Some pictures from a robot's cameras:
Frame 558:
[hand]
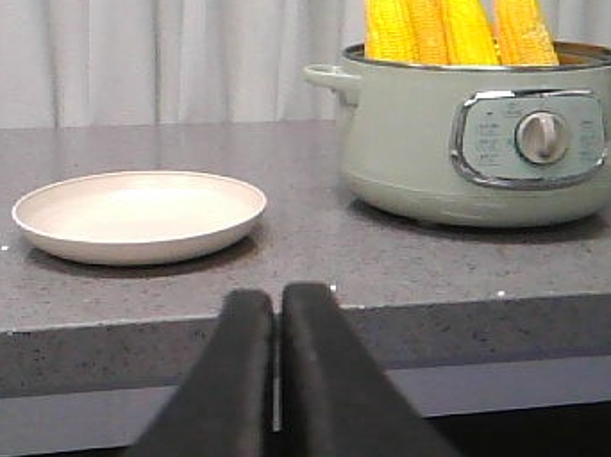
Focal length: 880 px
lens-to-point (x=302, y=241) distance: 69.7 centimetres
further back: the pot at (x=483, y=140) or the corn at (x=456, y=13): the corn
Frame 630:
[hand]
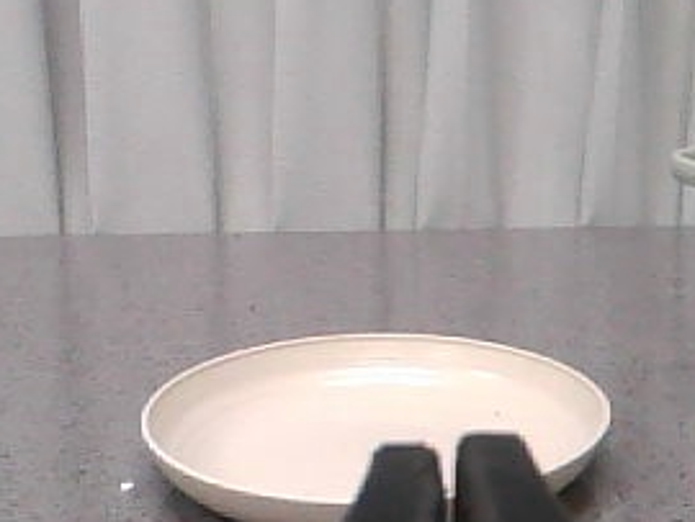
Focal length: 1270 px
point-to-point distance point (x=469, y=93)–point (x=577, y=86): 9.1 centimetres
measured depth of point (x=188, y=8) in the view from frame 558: 110.6 centimetres
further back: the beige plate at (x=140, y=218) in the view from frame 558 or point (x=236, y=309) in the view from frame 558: the beige plate at (x=140, y=218) in the view from frame 558
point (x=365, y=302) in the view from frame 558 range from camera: 58.5 centimetres
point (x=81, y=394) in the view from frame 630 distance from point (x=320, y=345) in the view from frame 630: 12.2 centimetres
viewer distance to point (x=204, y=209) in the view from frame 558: 74.1 centimetres
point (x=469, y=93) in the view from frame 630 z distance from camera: 98.4 centimetres
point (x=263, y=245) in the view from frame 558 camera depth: 68.6 centimetres
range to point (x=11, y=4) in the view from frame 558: 107.0 centimetres
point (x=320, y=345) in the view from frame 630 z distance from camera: 63.5 centimetres
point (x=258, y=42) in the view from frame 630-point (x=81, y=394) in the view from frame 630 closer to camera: point (x=81, y=394) in the view from frame 630
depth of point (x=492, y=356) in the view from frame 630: 62.1 centimetres
